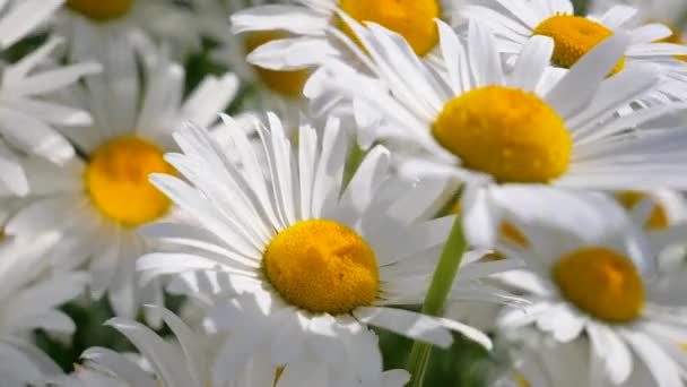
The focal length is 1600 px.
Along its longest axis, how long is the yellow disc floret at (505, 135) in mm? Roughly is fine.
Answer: 19
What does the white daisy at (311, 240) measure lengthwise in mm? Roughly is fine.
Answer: 59
